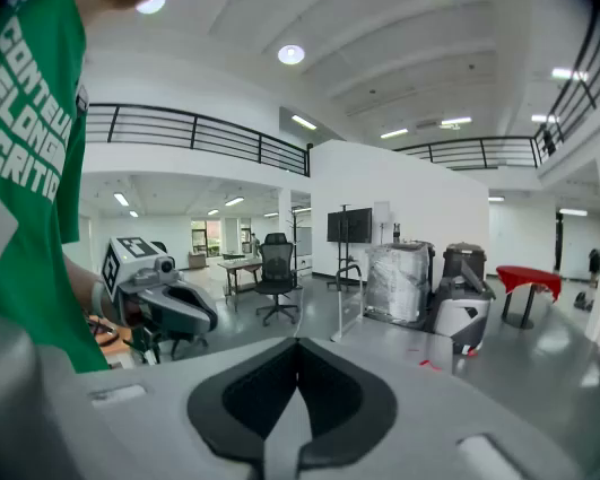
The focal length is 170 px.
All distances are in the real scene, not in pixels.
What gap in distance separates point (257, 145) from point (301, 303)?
3482mm

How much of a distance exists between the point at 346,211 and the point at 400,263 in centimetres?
202.2

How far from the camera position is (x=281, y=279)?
243.8cm

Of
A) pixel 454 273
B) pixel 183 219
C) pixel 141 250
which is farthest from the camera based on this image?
pixel 183 219

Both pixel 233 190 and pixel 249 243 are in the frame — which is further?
pixel 249 243

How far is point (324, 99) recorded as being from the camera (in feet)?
16.656

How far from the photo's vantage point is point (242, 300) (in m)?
2.873

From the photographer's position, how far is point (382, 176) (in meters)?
3.206

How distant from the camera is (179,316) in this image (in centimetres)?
16.0

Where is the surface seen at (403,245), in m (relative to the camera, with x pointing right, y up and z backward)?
(1.112, -0.045, -1.673)

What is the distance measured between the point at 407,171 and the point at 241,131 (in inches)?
135.28

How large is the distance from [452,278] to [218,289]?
4.120 meters

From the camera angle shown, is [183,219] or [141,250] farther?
[183,219]

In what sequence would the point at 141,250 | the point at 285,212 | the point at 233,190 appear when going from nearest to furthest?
the point at 141,250 → the point at 285,212 → the point at 233,190

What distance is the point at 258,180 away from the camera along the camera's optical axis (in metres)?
3.486

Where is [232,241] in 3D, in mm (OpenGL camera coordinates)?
(-2719, -21, -6616)

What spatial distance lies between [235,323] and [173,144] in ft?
10.375

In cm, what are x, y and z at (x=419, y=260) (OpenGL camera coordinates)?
(124.4, -19.1, -156.0)

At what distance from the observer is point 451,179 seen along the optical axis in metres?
2.311

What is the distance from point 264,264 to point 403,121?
25.733 ft

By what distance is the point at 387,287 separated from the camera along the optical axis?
1.722 meters

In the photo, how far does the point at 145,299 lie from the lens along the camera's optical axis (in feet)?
0.511

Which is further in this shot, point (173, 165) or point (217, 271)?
point (217, 271)
